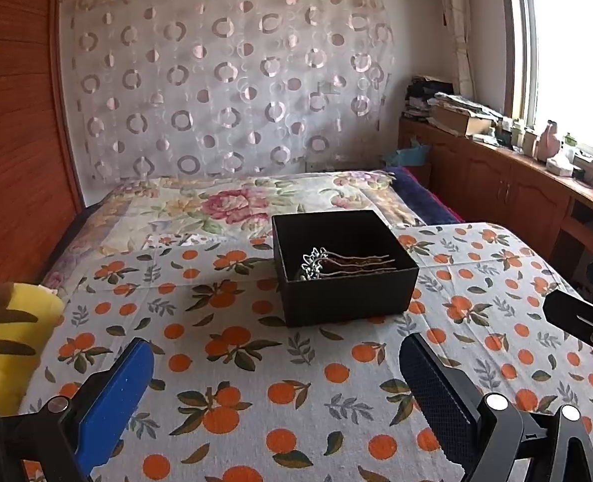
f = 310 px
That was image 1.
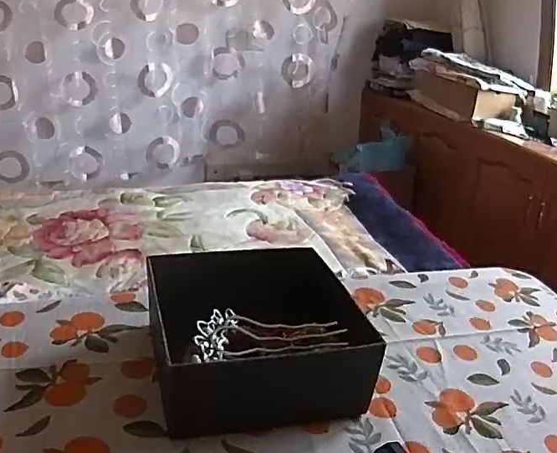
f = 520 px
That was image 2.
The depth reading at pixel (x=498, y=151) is 1.63 meters.
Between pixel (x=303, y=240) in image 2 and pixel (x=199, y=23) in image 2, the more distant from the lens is pixel (x=199, y=23) in image 2.
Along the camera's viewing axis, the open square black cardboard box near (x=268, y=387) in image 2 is 0.27 meters out.
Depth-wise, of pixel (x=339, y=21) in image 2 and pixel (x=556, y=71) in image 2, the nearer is pixel (x=556, y=71) in image 2.
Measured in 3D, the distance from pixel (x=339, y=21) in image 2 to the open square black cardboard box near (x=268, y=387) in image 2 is 2.19 meters.
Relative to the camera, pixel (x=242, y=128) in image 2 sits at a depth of 2.22 meters.
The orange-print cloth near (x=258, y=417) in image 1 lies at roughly 0.20 meters from the camera.
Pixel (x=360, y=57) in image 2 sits 2.30 meters from the camera.
